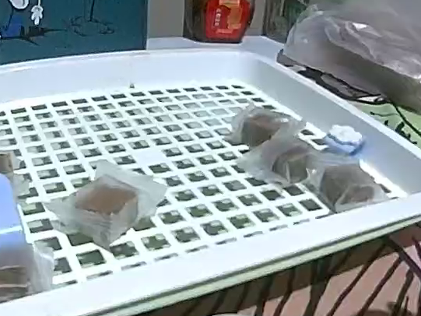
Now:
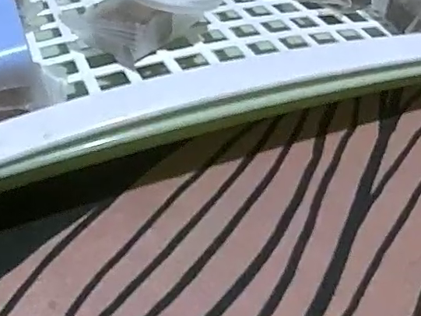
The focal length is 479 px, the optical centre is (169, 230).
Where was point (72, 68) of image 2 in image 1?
[56, 244]
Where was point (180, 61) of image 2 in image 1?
[145, 241]
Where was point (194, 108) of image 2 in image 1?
[161, 295]
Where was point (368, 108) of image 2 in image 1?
[301, 275]
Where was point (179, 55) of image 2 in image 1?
[144, 235]
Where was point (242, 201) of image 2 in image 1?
out of view
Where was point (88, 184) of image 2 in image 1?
out of view
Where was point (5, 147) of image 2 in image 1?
out of view
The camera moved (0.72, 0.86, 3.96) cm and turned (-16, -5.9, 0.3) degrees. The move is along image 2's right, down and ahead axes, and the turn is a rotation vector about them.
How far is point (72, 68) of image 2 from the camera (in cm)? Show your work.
Same point in image 1: (56, 244)
Lens distortion: too large to triangulate
Depth by eye ≈ 17.2 cm
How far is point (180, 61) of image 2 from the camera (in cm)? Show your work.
Same point in image 1: (145, 241)
Lens distortion: too large to triangulate
Depth by eye ≈ 17.5 cm
